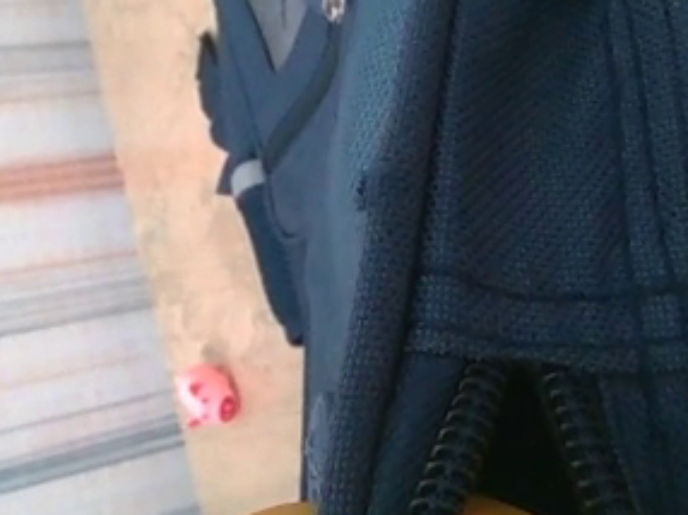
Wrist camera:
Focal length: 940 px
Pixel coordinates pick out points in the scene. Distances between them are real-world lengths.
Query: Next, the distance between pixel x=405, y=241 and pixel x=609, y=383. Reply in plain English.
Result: Pixel x=405, y=241 and pixel x=609, y=383 sit about 22 mm from each other.
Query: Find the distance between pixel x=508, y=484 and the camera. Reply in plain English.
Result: In camera coordinates, pixel x=508, y=484 has a depth of 86 mm.
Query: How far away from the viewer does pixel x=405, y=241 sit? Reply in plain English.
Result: The estimated depth of pixel x=405, y=241 from the camera is 78 mm.
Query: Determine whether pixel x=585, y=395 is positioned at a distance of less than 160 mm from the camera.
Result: yes
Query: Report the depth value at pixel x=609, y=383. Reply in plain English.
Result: Pixel x=609, y=383 sits 82 mm from the camera.
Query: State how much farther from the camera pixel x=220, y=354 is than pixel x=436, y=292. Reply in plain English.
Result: Compared with pixel x=436, y=292, pixel x=220, y=354 is farther from the lens by 544 mm.
